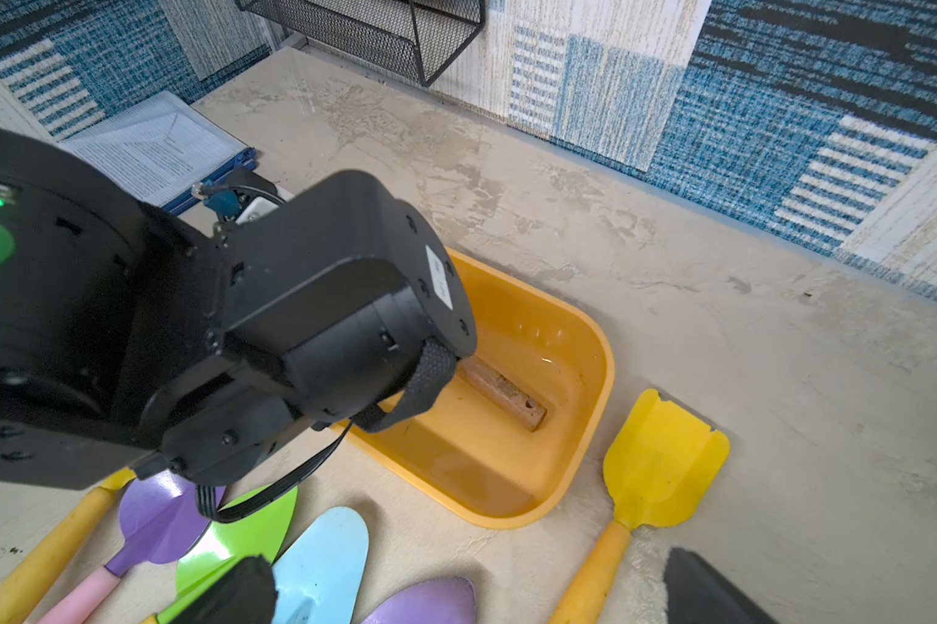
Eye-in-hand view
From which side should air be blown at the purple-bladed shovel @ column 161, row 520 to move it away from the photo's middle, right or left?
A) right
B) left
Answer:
A) right
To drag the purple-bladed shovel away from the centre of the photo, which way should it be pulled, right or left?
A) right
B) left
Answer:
B) left
